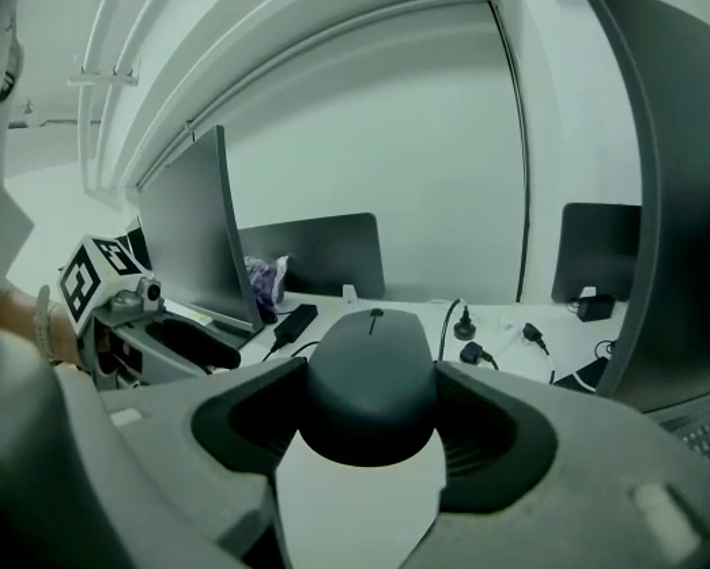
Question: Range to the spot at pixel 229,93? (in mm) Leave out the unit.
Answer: 709

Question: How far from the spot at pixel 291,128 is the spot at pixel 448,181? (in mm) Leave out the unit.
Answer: 666

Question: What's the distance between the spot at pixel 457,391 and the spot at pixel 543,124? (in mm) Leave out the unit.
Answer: 789

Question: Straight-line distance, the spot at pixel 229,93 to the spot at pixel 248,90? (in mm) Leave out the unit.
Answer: 132

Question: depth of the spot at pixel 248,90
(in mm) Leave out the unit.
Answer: 693

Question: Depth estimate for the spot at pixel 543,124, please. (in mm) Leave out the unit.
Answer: 362

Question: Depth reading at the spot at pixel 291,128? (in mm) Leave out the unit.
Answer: 703

